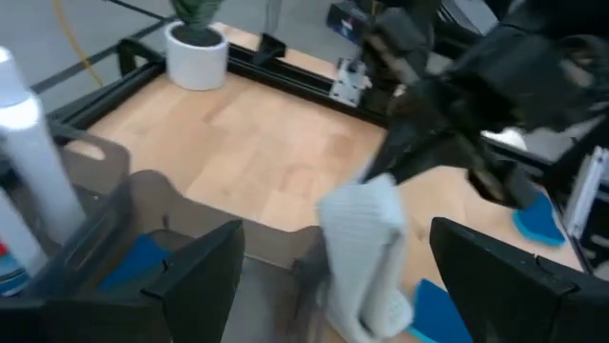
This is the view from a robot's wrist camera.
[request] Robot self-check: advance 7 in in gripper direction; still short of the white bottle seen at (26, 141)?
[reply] No
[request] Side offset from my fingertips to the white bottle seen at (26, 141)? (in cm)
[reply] Left: 19.1 cm
